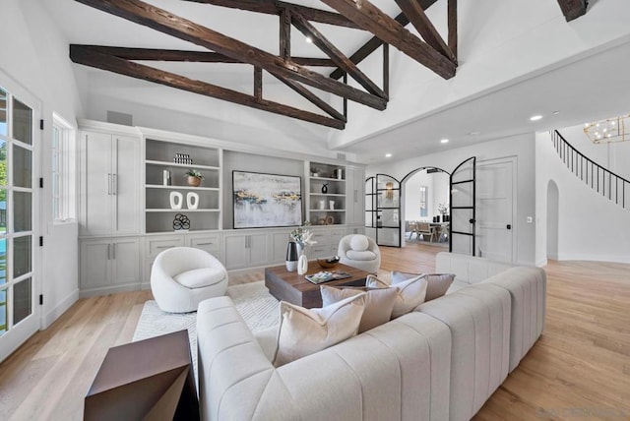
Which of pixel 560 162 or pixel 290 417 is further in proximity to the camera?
pixel 560 162

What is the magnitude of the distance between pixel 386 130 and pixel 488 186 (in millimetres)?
2983

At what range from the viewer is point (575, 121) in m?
4.14

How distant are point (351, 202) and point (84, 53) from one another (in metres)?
5.31

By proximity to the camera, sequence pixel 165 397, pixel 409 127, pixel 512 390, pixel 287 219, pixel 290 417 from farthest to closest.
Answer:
pixel 287 219, pixel 409 127, pixel 512 390, pixel 165 397, pixel 290 417

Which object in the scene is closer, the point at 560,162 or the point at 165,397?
the point at 165,397

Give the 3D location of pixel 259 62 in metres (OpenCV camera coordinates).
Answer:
(-0.67, -1.80, 2.94)

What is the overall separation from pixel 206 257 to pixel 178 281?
1.74 ft

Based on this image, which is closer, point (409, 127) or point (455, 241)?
point (409, 127)

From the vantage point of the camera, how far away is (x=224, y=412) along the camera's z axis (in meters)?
0.73

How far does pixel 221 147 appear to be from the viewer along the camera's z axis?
436 cm

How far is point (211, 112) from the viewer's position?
4.64 meters

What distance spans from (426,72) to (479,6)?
87 centimetres

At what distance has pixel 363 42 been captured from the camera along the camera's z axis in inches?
178

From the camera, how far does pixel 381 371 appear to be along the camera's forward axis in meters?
0.89

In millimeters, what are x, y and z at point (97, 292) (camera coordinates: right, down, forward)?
(-3030, 1147, 3391)

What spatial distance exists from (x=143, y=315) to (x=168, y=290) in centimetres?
46

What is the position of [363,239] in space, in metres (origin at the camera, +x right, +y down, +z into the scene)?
(0.89, 0.53, 4.46)

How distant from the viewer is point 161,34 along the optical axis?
326cm

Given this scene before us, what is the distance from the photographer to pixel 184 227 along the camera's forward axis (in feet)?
13.8

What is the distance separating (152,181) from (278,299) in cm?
294

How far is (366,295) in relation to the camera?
1229 millimetres

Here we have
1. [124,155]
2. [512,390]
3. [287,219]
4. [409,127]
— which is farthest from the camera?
[287,219]
